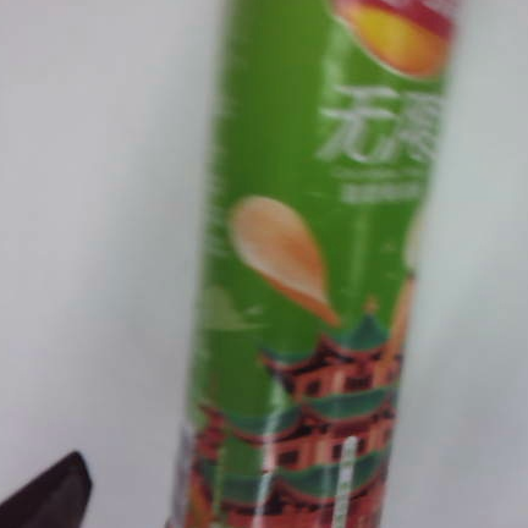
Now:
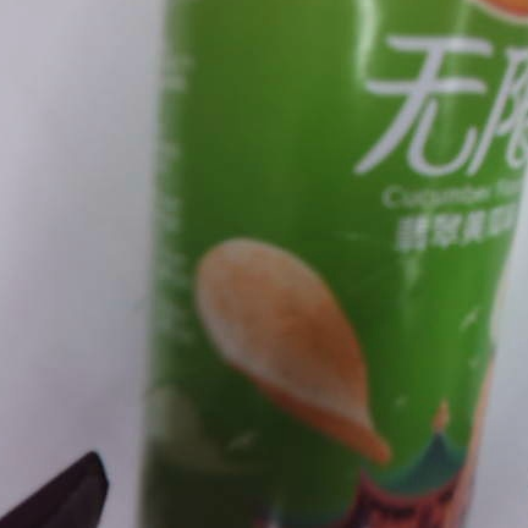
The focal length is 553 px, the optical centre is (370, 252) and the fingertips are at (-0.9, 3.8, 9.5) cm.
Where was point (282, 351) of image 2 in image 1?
[277, 257]
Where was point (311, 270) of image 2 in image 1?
[293, 213]
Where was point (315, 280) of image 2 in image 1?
[296, 218]
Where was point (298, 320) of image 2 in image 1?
[286, 240]
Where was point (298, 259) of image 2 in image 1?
[286, 206]
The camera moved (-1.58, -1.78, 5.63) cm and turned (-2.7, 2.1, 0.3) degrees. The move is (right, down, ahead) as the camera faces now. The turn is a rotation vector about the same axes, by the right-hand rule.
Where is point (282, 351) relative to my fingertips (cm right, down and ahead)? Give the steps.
Match in image 1: (277, 257)
Lens distortion: small
Corrected for the turn = (277, 257) rotated by (2.7, -2.1, -0.3) degrees = (256, 231)
Parallax in y = 231 − 351 = -120 px
Pixels from centre = 231 − 252 = -21 px
Depth = (focal length × move down − pixels from centre × move ahead) / parallax = (553 × (-1.78) − (-21) × 5.63) / (-120) = (-984.34 − (-118.23)) / (-120) = -866.11 / (-120) = 7.2 cm
Right of the camera = (x − centre x) × depth / focal length = (282 − 370) × 7.2 / 553 = -1.1 cm
Down from the camera = (y − centre y) × depth / focal length = (351 − 252) × 7.2 / 553 = 1.3 cm
From the fingertips = (right, down, depth) − fingertips = (-1.1, 1.3, 7.2) − (-0.9, 3.8, 9.5) = (-0.2, -2.5, -2.3) cm
Between the fingers? no
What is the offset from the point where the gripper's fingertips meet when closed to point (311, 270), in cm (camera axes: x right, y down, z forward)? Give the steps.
Match in image 1: (293, 213)
Lens distortion: small
Corrected for the turn = (293, 213) rotated by (2.7, -2.1, -0.3) degrees = (272, 187)
Parallax in y = 187 − 270 = -83 px
Pixels from centre = 187 − 252 = -65 px
Depth = (focal length × move down − pixels from centre × move ahead) / parallax = (553 × (-1.78) − (-65) × 5.63) / (-83) = (-984.34 − (-365.95)) / (-83) = -618.39 / (-83) = 7.5 cm
Right of the camera = (x − centre x) × depth / focal length = (311 − 370) × 7.5 / 553 = -0.8 cm
Down from the camera = (y − centre y) × depth / focal length = (270 − 252) × 7.5 / 553 = 0.2 cm
From the fingertips = (right, down, depth) − fingertips = (-0.8, 0.2, 7.5) − (-0.9, 3.8, 9.5) = (0.1, -3.6, -2.0) cm
Between the fingers? no
